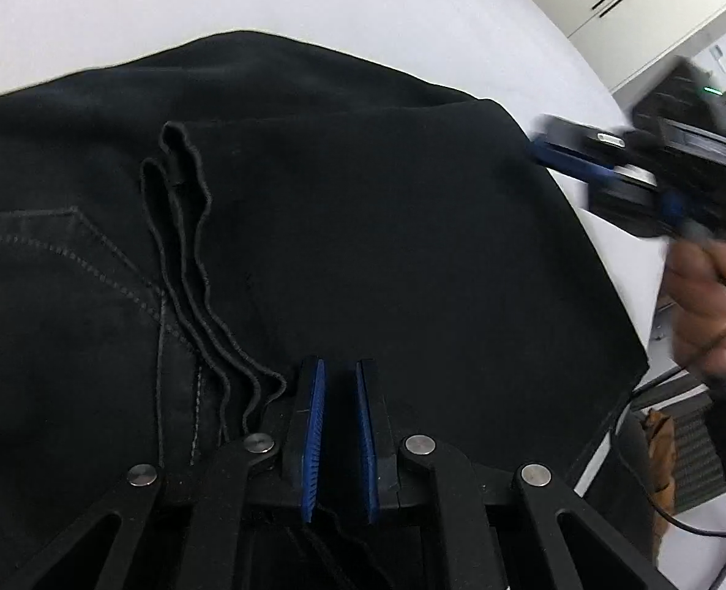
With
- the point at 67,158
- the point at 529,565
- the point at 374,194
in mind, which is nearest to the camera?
the point at 529,565

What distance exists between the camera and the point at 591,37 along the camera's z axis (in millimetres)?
1683

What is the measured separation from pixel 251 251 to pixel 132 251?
41 mm

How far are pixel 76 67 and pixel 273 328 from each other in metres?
0.178

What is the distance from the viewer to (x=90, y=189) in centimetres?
10.1

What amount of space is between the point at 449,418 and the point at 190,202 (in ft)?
0.414

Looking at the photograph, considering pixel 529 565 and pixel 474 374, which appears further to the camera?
pixel 474 374

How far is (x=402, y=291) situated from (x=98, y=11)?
0.256m

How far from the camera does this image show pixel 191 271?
11.2 centimetres

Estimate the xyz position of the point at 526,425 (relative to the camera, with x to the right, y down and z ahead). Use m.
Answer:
(0.078, 0.062, 0.160)

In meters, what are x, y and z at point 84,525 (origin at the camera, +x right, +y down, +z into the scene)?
(-0.051, 0.045, 0.046)

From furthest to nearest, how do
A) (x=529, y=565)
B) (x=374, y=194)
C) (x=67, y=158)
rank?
(x=374, y=194) > (x=67, y=158) > (x=529, y=565)

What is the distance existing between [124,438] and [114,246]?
61 mm

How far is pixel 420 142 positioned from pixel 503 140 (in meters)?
0.068

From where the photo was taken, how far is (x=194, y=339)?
10.9 cm

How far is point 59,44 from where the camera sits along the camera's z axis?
4.90 inches

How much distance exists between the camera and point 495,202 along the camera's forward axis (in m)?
0.188

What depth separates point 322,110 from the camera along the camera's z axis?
0.159 metres

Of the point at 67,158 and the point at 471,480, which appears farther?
the point at 67,158

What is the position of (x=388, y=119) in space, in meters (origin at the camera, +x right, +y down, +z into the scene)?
(0.013, -0.082, 0.164)

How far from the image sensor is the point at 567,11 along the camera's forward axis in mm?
1677

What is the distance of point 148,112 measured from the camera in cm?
11.8

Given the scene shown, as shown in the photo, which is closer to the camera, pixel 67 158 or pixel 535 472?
pixel 535 472
